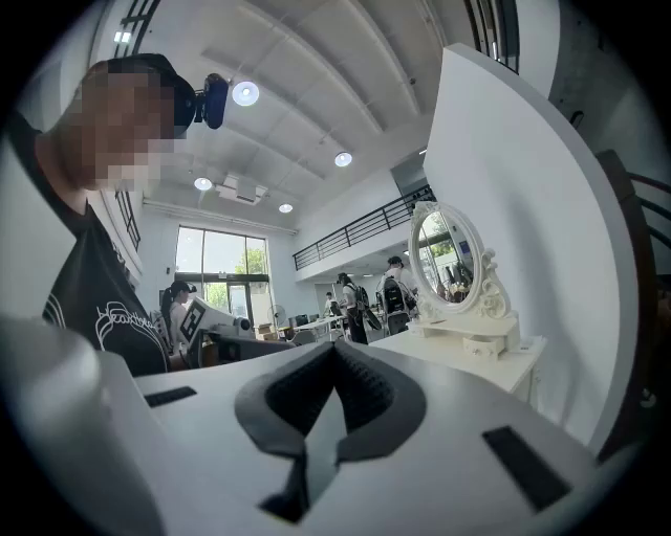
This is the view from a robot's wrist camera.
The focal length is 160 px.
Prompt: The spot at pixel <316, 194>: more than 10 metres from the lens or not? Reply YES or NO.
Response: NO

Prompt: Where along the depth axis is the spot at pixel <281, 133>, counting from the camera?
Response: around 3.56 metres

Prompt: Along the camera's viewing axis, how much farther is the spot at pixel <256, 233> than the spot at pixel <235, 184>?
Response: around 2.08 metres

Prompt: The spot at pixel <449, 314> vs the spot at pixel <245, 243>, which is nearer the lens?
Response: the spot at pixel <449, 314>

